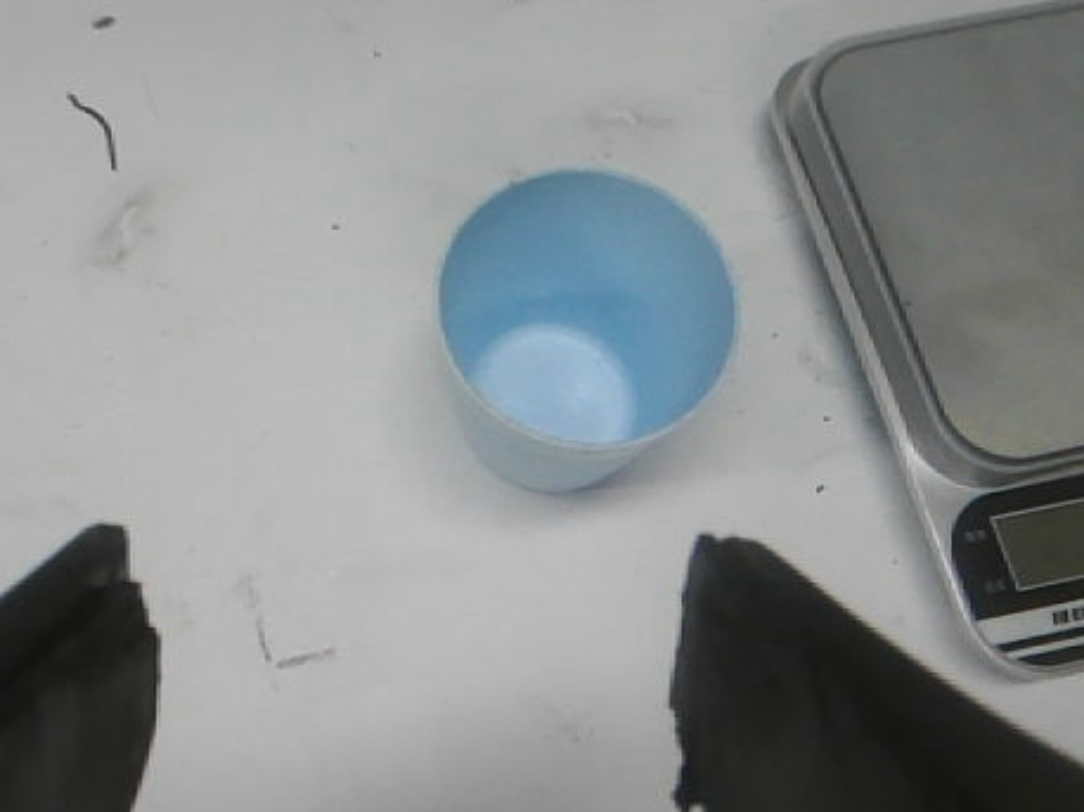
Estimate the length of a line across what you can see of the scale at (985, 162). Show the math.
Real size ≈ 19.1 cm
Edge pixels: (978, 17), (978, 635)
Apparent size = 635 − 17 = 618 px
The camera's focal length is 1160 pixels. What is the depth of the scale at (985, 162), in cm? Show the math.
Depth = focal length × real size / apparent size = 1160 × 19.1 / 618 = 35.9 cm
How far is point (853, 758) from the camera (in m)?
0.082
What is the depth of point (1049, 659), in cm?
31.5
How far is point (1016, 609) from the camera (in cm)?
31.9
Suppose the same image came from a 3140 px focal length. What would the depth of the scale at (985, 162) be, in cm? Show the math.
Depth = focal length × real size / apparent size = 3140 × 19.1 / 618 = 97.0 cm
